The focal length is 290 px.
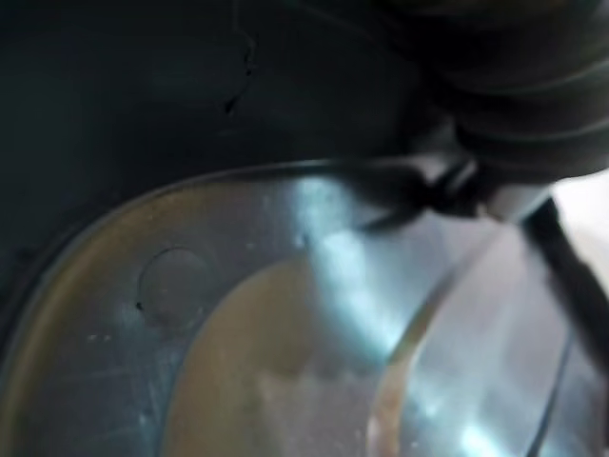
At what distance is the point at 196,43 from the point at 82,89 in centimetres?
3.3

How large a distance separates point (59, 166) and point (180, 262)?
0.122ft

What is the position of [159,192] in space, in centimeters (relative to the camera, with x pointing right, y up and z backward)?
(-4.3, 1.2, -8.2)

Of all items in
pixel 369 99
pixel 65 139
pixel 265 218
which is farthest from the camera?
pixel 369 99

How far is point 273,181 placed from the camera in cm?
10.0

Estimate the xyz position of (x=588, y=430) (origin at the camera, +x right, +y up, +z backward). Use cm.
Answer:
(16.5, -11.6, -16.8)

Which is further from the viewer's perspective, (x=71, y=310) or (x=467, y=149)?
(x=467, y=149)

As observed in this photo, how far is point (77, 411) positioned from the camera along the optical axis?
0.074 metres

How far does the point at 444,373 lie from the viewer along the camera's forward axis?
13.2cm

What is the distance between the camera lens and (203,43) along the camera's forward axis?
3.40 inches

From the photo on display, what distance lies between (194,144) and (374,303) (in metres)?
0.088

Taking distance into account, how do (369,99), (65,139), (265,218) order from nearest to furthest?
1. (65,139)
2. (265,218)
3. (369,99)

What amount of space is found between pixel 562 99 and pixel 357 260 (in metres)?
0.082

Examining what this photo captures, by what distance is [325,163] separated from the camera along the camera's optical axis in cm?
11.7

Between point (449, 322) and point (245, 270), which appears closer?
point (245, 270)

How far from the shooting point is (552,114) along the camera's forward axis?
0.301 ft

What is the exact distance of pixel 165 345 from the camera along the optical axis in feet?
0.278

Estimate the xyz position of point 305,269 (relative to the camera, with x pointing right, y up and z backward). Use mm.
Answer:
(-2, -12, -104)

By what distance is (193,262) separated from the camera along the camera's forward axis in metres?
0.088

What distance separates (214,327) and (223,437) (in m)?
0.034

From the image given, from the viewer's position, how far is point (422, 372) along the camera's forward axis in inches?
4.94

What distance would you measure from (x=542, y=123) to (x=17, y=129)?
0.474ft
